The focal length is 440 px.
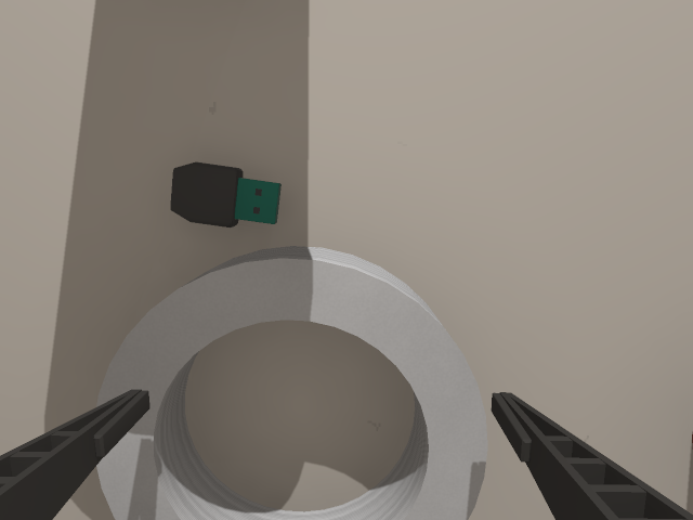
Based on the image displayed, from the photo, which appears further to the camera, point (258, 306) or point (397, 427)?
point (397, 427)

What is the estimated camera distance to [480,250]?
13.6 cm

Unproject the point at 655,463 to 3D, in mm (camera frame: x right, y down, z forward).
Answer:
(105, 69, 148)

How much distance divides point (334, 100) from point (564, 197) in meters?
0.076

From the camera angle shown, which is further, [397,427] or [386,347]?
[397,427]

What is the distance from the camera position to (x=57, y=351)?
14.1 centimetres

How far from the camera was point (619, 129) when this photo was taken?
0.428 feet

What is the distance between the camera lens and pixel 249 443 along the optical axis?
14.6 centimetres

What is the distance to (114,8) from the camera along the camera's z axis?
0.124m

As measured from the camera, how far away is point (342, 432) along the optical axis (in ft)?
0.478

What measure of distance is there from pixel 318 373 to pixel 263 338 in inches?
0.84

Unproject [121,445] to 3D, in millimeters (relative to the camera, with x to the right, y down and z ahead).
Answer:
(-62, 51, 120)

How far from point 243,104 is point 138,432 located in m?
0.097

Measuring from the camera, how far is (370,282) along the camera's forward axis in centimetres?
11.3

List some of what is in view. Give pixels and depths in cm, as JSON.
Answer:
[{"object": "USB stick", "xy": [222, 195], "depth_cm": 12.4}]

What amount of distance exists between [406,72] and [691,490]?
169 mm

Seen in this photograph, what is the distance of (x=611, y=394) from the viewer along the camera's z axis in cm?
14.4
